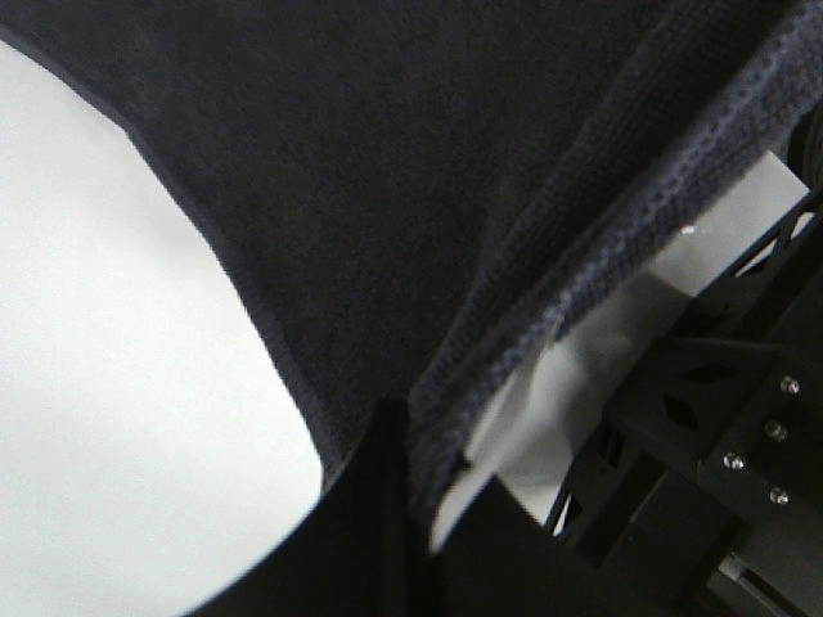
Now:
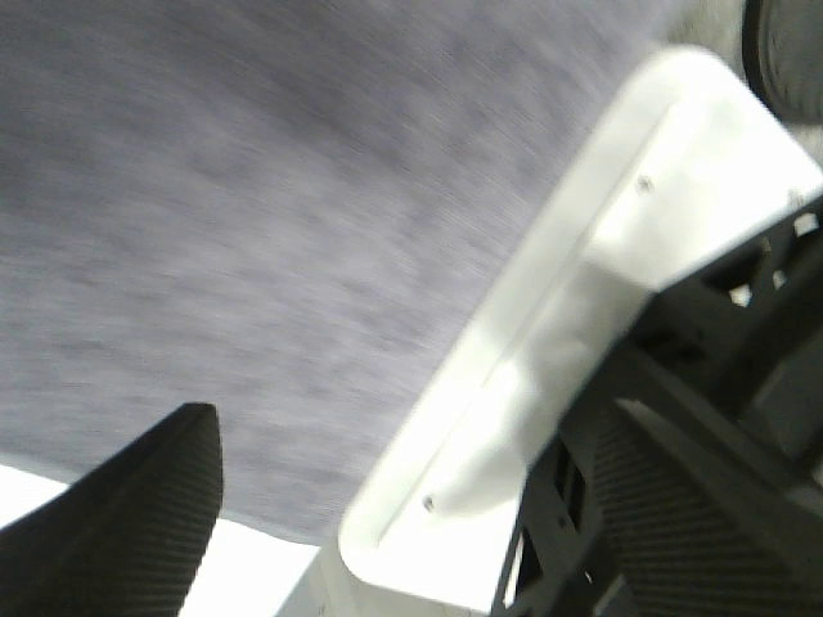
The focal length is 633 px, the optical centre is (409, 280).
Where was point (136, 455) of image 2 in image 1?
on the gripper
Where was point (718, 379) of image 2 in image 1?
[738, 325]
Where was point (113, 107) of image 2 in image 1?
out of view
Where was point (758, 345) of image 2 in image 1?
[770, 292]
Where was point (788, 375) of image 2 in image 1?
[797, 312]
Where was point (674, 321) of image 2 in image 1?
[706, 308]
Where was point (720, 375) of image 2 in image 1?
[740, 322]
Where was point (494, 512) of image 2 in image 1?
[540, 497]
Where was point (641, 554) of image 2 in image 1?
on the gripper
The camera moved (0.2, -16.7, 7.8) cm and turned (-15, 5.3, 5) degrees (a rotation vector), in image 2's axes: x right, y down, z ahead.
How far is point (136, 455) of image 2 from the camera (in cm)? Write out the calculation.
Match in image 1: it moves with the camera, so can't triangulate
Depth: about 9.4 cm
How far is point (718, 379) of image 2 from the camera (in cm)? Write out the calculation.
Match in image 1: (738, 325)
Lens distortion: small
With the camera's turn undone = (738, 325) rotated by (15, -5.3, -5) degrees = (668, 133)
Shift in y = 133 - 379 = -246 px
Pixels from centre = 133 - 280 = -147 px
Depth = (focal length * move down - pixels from centre * move ahead) / shift = (633 * (-16.7) - (-147) * 7.8) / (-246) = (-10571.1 - (-1146.6)) / (-246) = -9424.5 / (-246) = 38.3 cm
